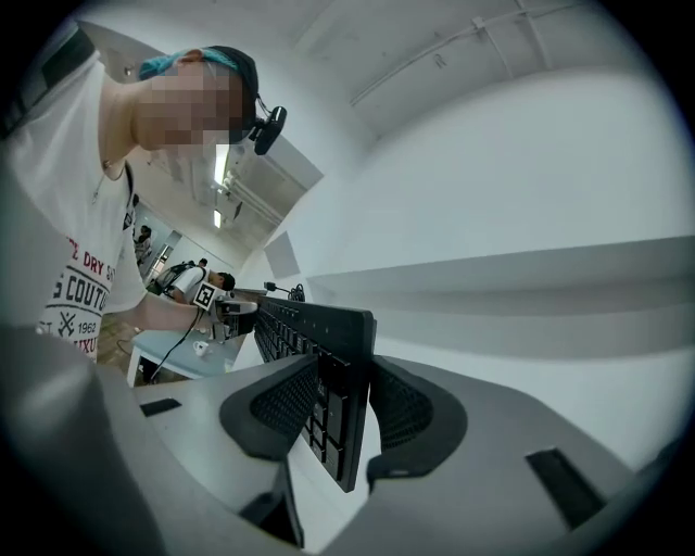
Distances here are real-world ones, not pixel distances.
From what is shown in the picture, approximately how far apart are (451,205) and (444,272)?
174 millimetres

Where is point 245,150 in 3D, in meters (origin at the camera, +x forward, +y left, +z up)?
(1.759, 1.417, 1.746)

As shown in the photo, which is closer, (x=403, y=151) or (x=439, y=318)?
(x=439, y=318)

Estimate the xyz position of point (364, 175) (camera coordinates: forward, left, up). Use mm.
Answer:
(945, -110, 630)

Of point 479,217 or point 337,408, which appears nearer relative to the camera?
point 337,408

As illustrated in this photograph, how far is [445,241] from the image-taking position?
313 millimetres

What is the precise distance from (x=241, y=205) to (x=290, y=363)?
155.66 inches

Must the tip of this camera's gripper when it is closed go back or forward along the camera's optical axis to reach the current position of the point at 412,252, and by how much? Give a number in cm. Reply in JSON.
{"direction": "forward", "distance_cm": 25.9}

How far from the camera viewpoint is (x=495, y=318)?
0.289m

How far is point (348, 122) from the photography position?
1120mm

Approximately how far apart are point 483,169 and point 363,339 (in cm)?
53.0

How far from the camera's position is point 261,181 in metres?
2.305

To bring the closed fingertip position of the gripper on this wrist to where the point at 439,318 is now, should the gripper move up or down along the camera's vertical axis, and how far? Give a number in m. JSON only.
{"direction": "down", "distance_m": 0.063}

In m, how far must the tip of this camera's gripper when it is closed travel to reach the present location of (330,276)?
0.487

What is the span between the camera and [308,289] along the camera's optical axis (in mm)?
718

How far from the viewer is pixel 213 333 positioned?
35.0 centimetres

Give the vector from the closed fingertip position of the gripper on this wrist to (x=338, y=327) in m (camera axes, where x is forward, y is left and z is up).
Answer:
(-0.003, -0.001, 0.019)

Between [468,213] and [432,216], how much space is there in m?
0.091

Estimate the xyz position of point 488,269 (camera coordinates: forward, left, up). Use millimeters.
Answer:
(253, -265, 9)

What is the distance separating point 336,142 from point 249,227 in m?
3.805

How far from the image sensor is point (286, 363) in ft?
0.288

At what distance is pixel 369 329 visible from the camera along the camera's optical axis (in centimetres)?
9.4

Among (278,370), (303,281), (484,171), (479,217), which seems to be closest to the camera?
(278,370)

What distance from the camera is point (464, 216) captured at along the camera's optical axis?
30.7 centimetres

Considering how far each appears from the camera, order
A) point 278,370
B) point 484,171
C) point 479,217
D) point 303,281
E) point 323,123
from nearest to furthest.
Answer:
point 278,370
point 479,217
point 484,171
point 303,281
point 323,123

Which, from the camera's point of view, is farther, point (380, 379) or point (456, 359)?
point (456, 359)

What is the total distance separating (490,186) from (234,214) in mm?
4212
